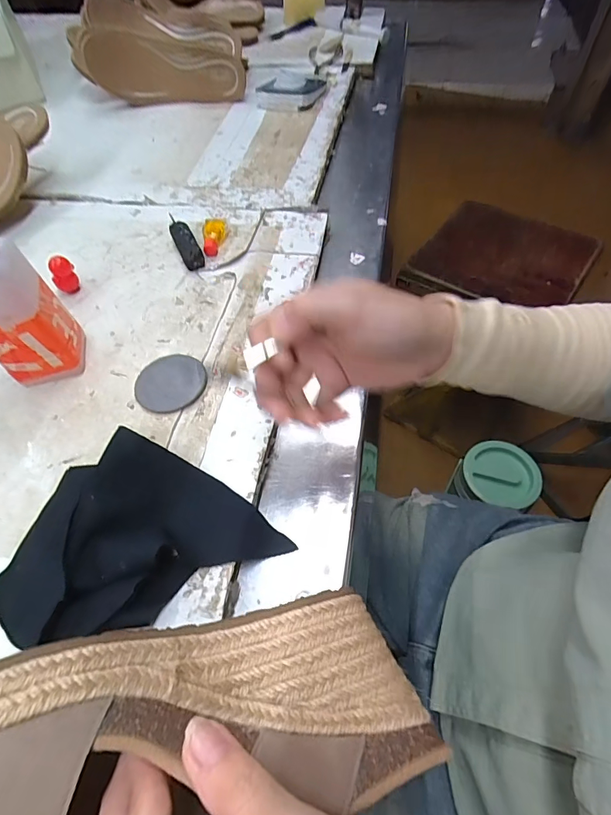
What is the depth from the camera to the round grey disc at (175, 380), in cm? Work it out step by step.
Edges: (134, 384), (207, 384)
True size across the view ≈ 6.0 cm
Size in pixels = 207 - 134 = 73 px
Focal length ≈ 420 px
Distance from the camera = focal length * true size / size in pixels = 420 * 6.0 / 73 = 34.5 cm
